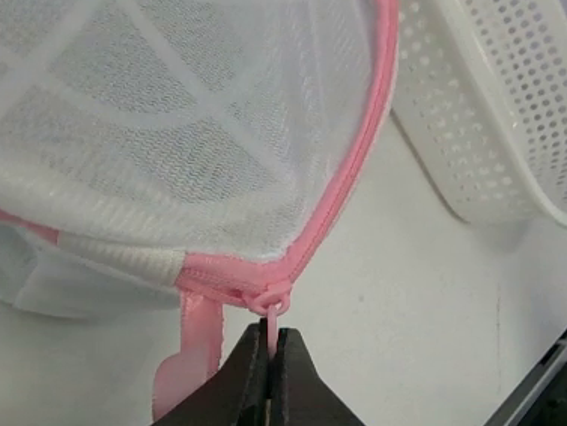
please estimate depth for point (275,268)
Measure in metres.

around 0.127 m

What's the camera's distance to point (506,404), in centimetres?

around 47.4 cm

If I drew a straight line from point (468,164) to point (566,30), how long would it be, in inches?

around 9.0 in

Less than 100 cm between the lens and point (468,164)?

yes

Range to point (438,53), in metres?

around 0.412 m

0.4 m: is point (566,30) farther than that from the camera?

yes

